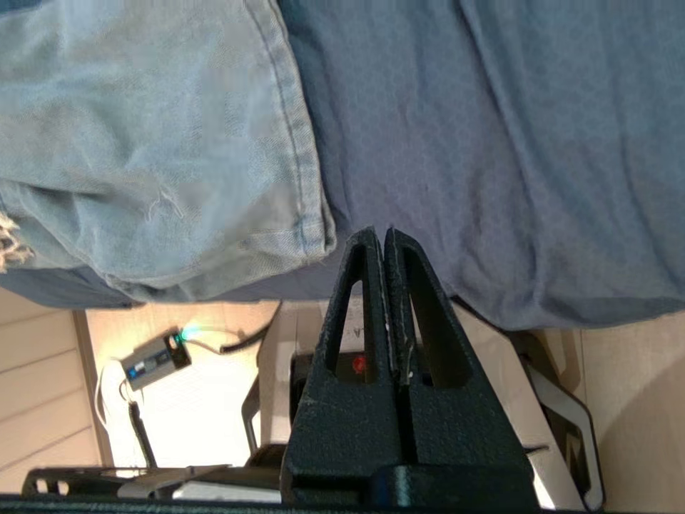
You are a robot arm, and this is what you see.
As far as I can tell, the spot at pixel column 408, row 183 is 30.8 cm from the camera.
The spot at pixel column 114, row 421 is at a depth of 169.6 cm.
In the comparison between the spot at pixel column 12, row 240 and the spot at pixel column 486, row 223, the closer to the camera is the spot at pixel column 486, row 223.
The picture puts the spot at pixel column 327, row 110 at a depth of 32.0 cm.
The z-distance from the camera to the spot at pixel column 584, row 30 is 24.1 cm.
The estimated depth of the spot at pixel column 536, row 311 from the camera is 33.0 cm.
